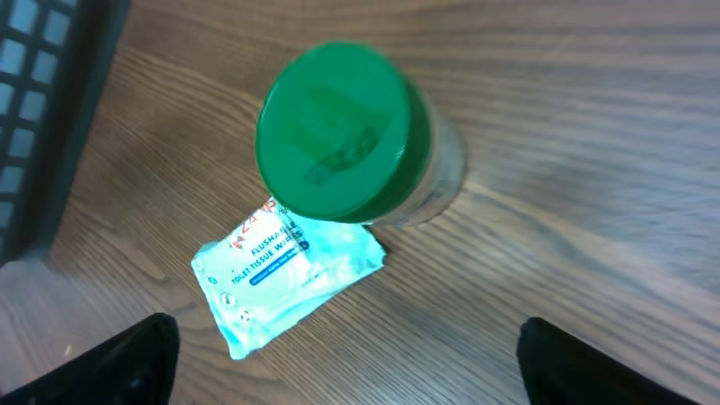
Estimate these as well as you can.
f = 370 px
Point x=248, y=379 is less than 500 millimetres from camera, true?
Yes
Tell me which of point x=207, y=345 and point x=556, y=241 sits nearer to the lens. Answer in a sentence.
Of point x=207, y=345 and point x=556, y=241, the camera is closer to point x=556, y=241.
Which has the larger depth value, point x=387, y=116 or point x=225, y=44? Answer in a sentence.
Given point x=387, y=116 and point x=225, y=44, the farther one from the lens is point x=225, y=44.
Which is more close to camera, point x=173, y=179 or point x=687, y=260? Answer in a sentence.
Of point x=687, y=260 and point x=173, y=179, the one nearer the lens is point x=687, y=260.
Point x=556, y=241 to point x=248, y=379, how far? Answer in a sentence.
distance from point x=556, y=241 to point x=248, y=379 is roughly 211 millimetres
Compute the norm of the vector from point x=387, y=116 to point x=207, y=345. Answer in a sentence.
The estimated distance from point x=207, y=345 to point x=387, y=116 is 234 millimetres.
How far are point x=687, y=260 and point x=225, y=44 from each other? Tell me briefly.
Straight-line distance, point x=687, y=260 to point x=225, y=44: 314 millimetres.
